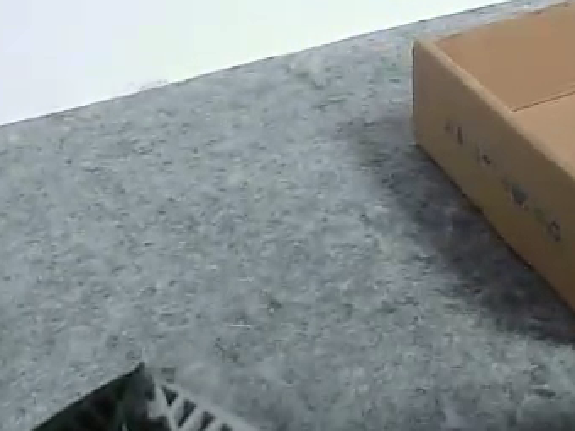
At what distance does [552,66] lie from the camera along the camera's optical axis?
1.289ft

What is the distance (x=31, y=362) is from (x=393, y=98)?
0.741 feet

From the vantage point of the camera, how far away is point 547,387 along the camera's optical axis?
0.244 meters

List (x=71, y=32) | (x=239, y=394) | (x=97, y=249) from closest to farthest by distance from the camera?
(x=239, y=394) → (x=97, y=249) → (x=71, y=32)

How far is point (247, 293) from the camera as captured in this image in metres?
0.292

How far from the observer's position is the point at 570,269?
0.895 ft

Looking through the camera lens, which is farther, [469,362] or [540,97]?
[540,97]

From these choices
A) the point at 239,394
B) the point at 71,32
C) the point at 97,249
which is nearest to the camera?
the point at 239,394

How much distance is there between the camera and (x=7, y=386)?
265 millimetres

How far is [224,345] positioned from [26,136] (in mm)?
210

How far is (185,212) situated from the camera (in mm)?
339

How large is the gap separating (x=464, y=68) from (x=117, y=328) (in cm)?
20.5

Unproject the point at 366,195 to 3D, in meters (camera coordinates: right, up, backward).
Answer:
(0.033, 0.008, -0.336)

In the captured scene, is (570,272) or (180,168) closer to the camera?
(570,272)

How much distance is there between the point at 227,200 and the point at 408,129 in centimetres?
9.6

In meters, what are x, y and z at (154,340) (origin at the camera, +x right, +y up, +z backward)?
(-0.049, -0.046, -0.276)

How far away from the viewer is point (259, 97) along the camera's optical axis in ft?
1.374

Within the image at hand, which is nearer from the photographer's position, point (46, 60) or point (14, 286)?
point (14, 286)

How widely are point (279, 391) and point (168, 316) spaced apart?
5.8 centimetres

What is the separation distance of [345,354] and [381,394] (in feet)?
0.069

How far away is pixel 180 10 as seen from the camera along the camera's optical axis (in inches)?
18.75

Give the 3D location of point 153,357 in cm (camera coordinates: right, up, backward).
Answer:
(-4.8, -5.1, -27.0)

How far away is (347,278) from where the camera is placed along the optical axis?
0.294 m
